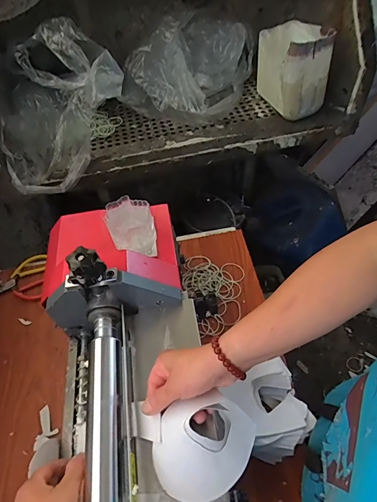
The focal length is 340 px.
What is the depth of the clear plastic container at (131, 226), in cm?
57.1
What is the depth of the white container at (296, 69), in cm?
87.1
